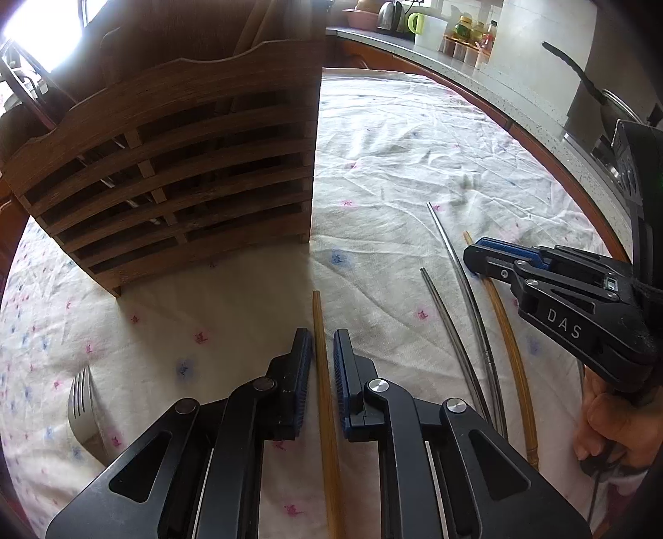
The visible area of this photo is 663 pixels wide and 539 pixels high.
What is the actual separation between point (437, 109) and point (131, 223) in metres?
0.425

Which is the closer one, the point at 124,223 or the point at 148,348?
the point at 124,223

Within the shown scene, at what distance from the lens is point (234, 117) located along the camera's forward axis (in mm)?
79

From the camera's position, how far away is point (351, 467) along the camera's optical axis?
0.092 m

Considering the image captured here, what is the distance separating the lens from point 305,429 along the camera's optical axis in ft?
0.335

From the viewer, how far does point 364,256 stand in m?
0.155

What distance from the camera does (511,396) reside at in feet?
0.355

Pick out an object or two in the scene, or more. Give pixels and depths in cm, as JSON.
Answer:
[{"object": "slatted wooden utensil holder", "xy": [174, 174], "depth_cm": 8.8}, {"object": "wooden chopstick", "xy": [325, 394], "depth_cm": 11.0}]

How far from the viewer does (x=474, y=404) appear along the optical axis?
0.108 m

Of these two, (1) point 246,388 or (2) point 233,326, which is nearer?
(1) point 246,388

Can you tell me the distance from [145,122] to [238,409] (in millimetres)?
102

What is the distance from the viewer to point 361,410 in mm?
73

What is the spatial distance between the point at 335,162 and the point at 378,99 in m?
0.203

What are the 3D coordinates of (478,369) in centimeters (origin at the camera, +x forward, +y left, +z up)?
(11.9, -9.2, -5.6)

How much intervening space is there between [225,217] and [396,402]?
0.109 metres

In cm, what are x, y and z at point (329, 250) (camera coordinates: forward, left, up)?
(15.5, -0.7, 1.3)

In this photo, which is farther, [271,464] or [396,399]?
[271,464]

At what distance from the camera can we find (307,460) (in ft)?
0.308
